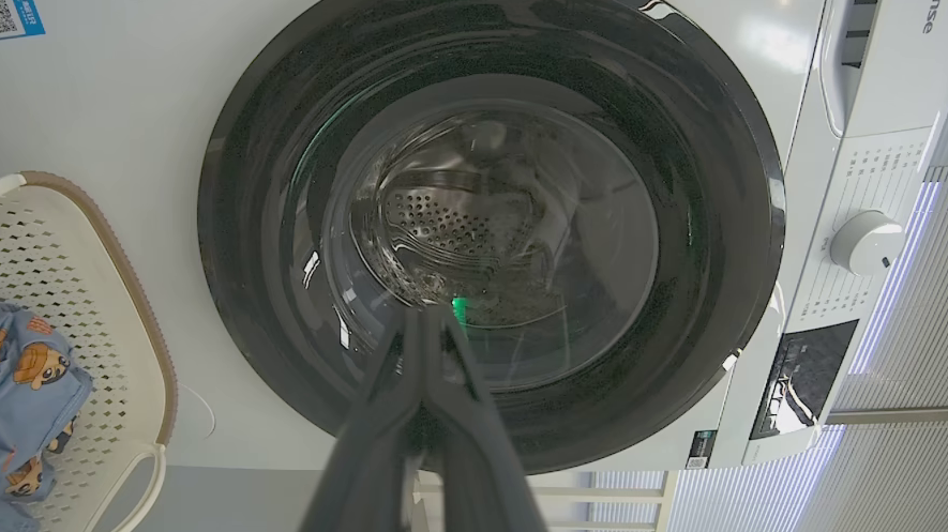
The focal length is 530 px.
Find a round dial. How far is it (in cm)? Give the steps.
Location: (867, 241)
Edge pixels: (849, 270), (886, 215)
Size in pixels = √((886 − 849)² + (270 − 215)²) = 66 px
Real size ≈ 5.1 cm
Depth = focal length × real size ÷ size in pixels = 530 × 5.1 ÷ 66 = 41.0 cm
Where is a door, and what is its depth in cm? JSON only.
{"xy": [267, 176], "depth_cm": 38.2}
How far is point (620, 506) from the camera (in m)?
1.620
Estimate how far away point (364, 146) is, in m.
0.394
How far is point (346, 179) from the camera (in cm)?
41.5
